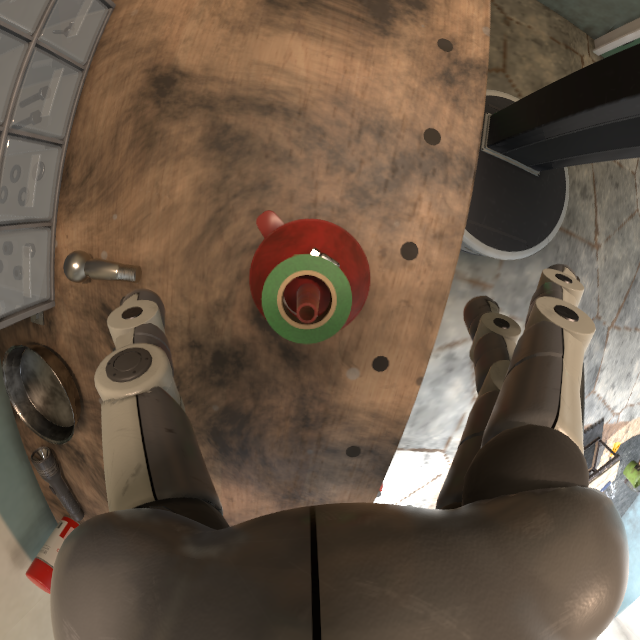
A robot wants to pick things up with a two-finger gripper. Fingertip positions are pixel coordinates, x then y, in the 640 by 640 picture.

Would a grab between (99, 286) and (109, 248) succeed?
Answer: Yes

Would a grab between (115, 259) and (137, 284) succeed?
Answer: No

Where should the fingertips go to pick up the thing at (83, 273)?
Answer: [[106, 247], [108, 288]]

